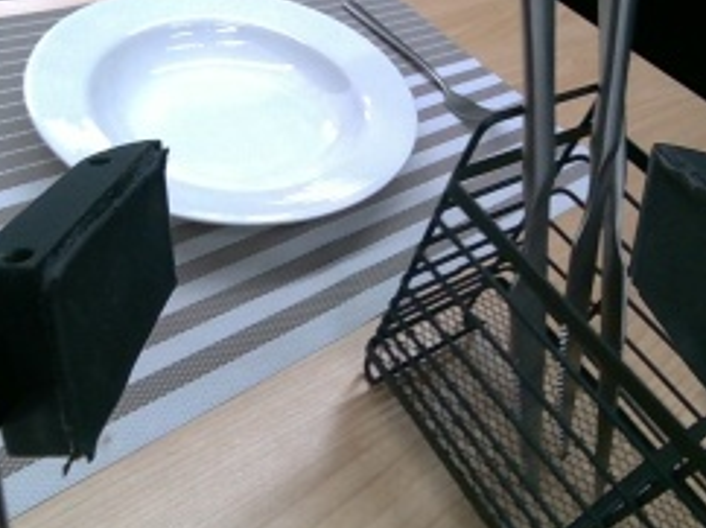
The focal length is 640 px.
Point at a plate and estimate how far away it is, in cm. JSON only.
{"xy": [211, 68], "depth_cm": 40.0}
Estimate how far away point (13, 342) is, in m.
0.070
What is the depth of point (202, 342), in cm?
27.5
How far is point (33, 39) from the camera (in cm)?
39.6
